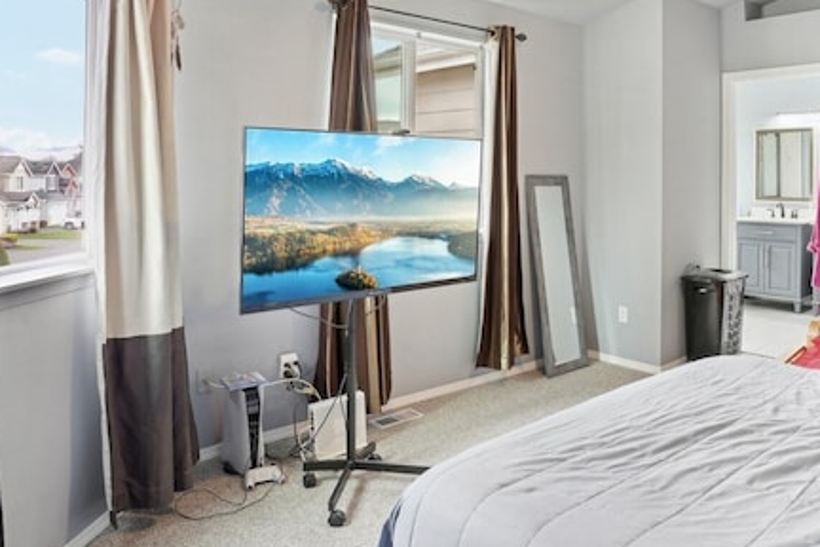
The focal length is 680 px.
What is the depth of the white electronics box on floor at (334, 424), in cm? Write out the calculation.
Endpoints: (338, 395), (338, 457)
True span ~ 28.8 cm
Span in the image = 457 - 395 = 62 px
Depth = focal length * true span / span in the image = 680 * 28.8 / 62 = 315.9 cm
